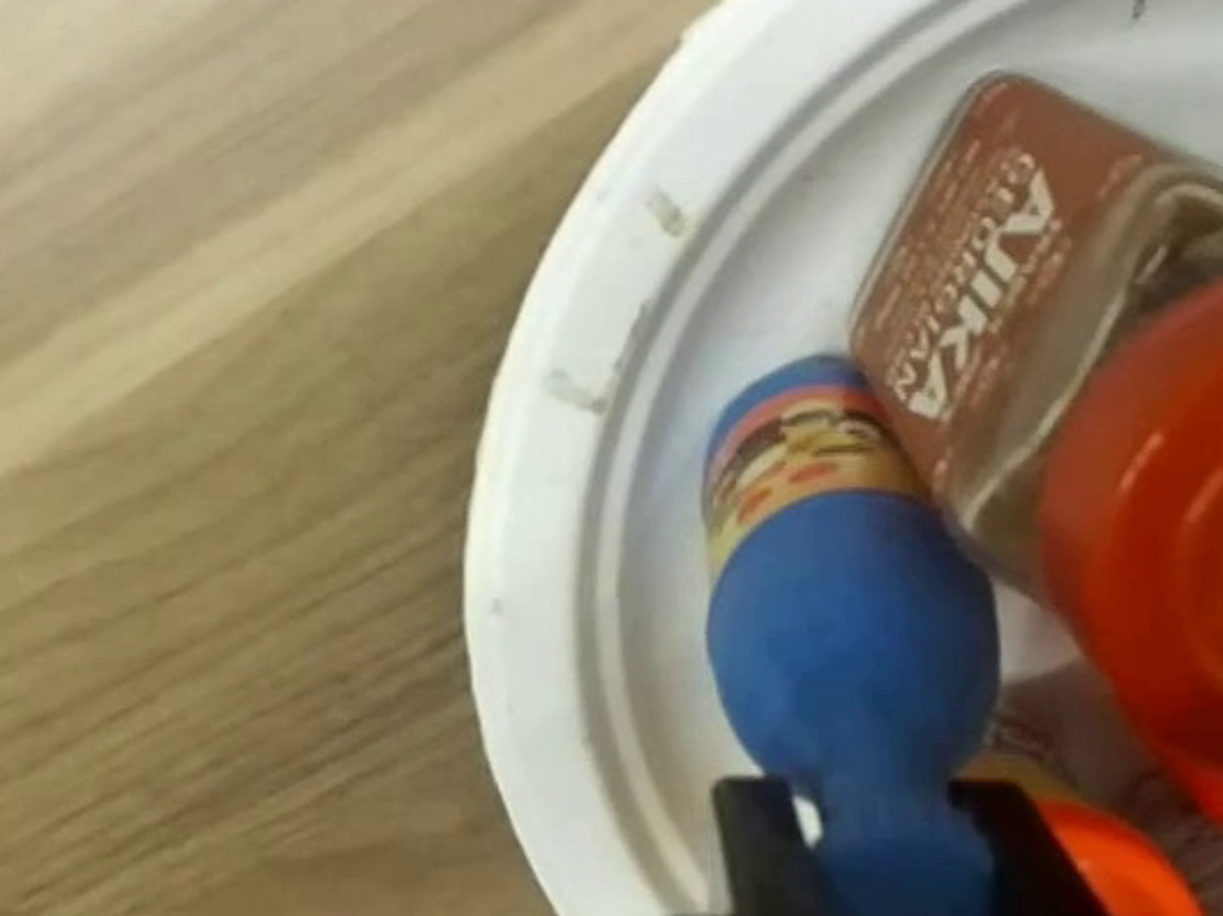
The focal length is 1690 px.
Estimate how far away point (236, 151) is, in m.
0.231
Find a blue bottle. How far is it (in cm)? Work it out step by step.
Pixel: (852, 644)
Edge pixels: (735, 728), (992, 609)
Size in the image = √((992 − 735)² + (728 − 609)²) = 283 px
Actual size ≈ 3.1 cm
Distance from the camera = focal length × actual size / size in the image = 1690 × 3.1 / 283 = 18.5 cm
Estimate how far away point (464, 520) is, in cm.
25.2
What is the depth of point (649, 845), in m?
0.260
